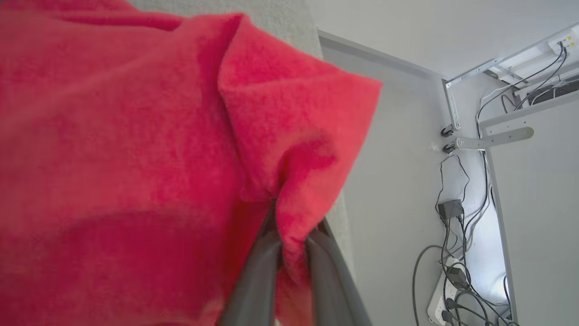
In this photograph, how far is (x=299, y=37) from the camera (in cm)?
23.0

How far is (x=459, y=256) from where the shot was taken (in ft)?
2.311
